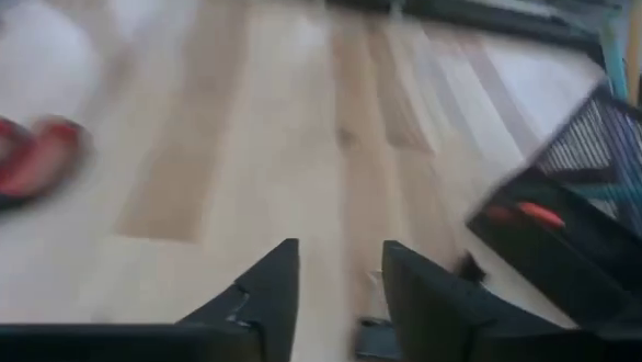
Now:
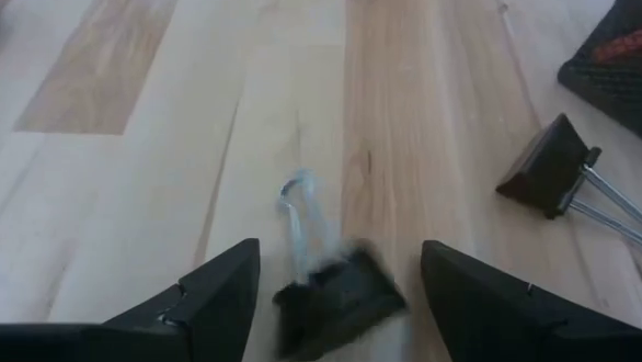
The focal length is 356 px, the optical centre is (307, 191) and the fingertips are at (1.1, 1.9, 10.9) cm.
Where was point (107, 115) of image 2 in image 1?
[183, 226]
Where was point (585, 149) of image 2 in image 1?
[481, 272]
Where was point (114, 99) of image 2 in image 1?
[185, 213]
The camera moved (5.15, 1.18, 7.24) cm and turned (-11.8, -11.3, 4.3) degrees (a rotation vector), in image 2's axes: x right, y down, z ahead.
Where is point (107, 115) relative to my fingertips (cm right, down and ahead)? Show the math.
In image 1: (183, 226)
Lens distortion: small
Without the rotation = (183, 226) rotated by (11.8, 11.3, -4.3) degrees = (258, 159)
Shift in x = 258 − 107 = 151 px
Pixels from centre = 258 − 307 = -49 px
Depth = (focal length × move right − pixels from centre × move ahead) / shift = (356 × 5.15 − (-49) × 7.24) / 151 = (1833.4 − (-354.76)) / 151 = 2188.16 / 151 = 14.5 cm
Right of the camera = (x − centre x) × depth / focal length = (107 − 307) × 14.5 / 356 = -8.1 cm
Down from the camera = (y − centre y) × depth / focal length = (115 − 191) × 14.5 / 356 = -3.1 cm
From the fingertips = (right, down, depth) − fingertips = (-8.1, -3.1, 14.5) − (1.1, 1.9, 10.9) = (-9.2, -5.0, 3.6) cm
Would closing now pinch that exact spot? no
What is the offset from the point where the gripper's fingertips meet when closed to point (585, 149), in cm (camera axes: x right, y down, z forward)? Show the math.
In image 1: (481, 272)
Lens distortion: small
Without the rotation = (481, 272) rotated by (11.8, 11.3, -4.3) degrees = (577, 185)
Shift in y = 185 − 149 = 36 px
Pixels from centre = 185 − 191 = -6 px
Depth = (focal length × move down − pixels from centre × move ahead) / shift = (356 × 1.18 − (-6) × 7.24) / 36 = (420.08 − (-43.44)) / 36 = 463.52 / 36 = 12.9 cm
Right of the camera = (x − centre x) × depth / focal length = (585 − 307) × 12.9 / 356 = 10.1 cm
Down from the camera = (y − centre y) × depth / focal length = (149 − 191) × 12.9 / 356 = -1.5 cm
From the fingertips = (right, down, depth) − fingertips = (10.1, -1.5, 12.9) − (1.1, 1.9, 10.9) = (9.0, -3.4, 2.0) cm
Would closing now pinch that exact spot? no
